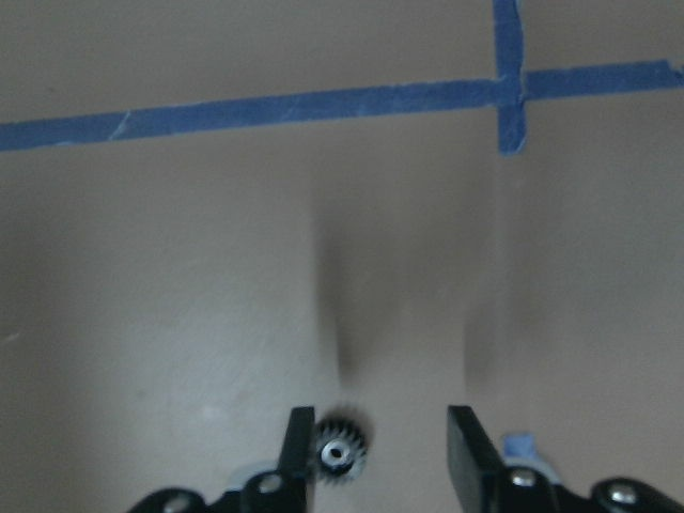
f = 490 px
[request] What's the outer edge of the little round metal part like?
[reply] Ridged with small teeth
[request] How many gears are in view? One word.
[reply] One
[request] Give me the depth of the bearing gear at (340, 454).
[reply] 0.185 m.
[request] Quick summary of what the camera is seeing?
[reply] A black two-fingered gripper is over a dull greyish-brown surface marked with blue tape, with a small toothed gear beside its left finger.
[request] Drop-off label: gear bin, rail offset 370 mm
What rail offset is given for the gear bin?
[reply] The gear bin's rail offset is 370 mm.
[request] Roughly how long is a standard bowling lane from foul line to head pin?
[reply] It's about 18.3 m, or 60 feet.
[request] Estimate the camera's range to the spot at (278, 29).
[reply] 0.173 m.
